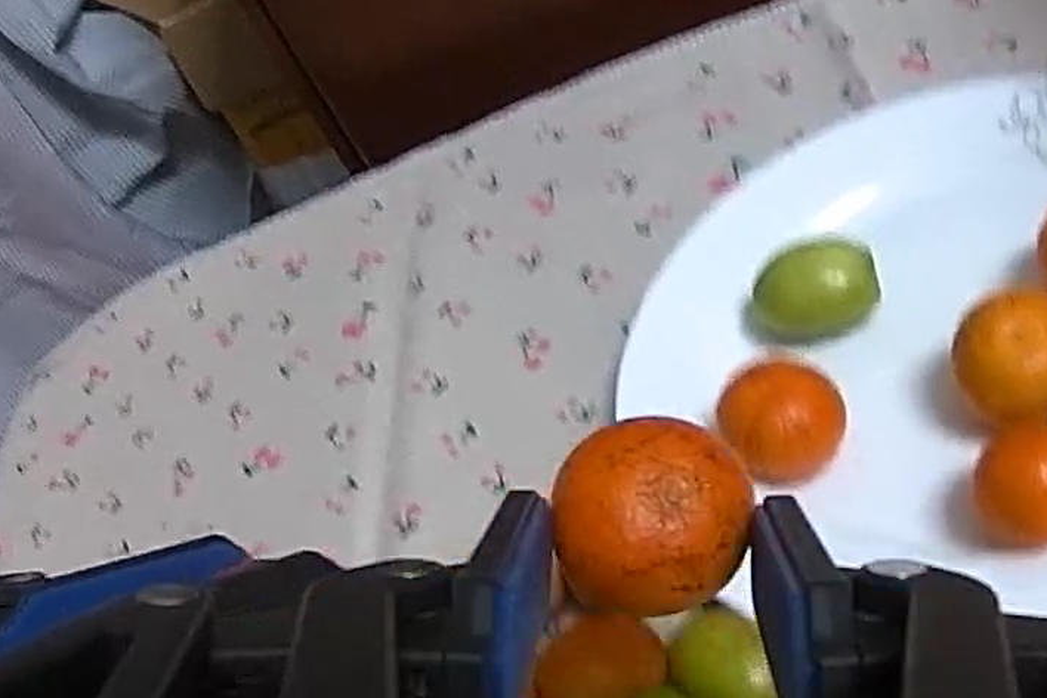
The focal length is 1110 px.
Which way should the camera pan to push the green fruit at pixel (811,286) out of the frame as quickly as possible: left or right?
left

After spinning the image a half circle, would the green fruit at pixel (811,286) lie left or right of centre?
left

